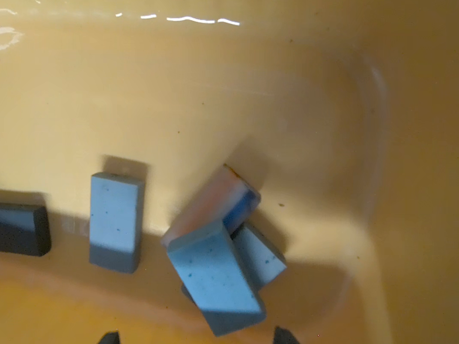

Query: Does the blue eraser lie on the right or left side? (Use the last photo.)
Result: left
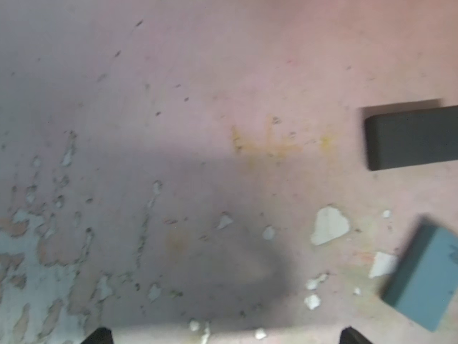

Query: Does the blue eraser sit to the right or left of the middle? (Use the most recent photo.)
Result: right
